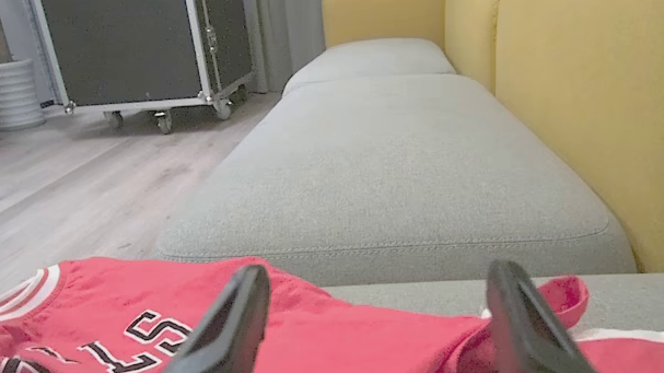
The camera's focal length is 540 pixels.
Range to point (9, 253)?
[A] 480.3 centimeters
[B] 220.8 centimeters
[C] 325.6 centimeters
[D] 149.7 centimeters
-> D
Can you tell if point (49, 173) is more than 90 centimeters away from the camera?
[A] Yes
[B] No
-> A
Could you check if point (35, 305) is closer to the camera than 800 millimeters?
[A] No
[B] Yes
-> B
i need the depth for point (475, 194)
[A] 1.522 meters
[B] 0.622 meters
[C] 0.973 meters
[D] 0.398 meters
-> B
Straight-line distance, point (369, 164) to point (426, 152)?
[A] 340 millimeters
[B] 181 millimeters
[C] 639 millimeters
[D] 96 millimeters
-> D
